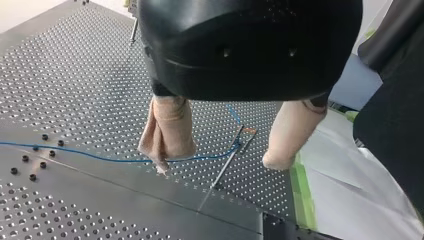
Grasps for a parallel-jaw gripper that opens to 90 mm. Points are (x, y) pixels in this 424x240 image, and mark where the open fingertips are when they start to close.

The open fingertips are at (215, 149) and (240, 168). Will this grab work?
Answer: No

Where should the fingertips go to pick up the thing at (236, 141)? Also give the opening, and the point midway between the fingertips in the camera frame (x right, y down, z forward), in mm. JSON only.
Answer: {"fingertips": [[224, 144], [241, 157]], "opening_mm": 41, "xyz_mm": [34, 41, 591]}

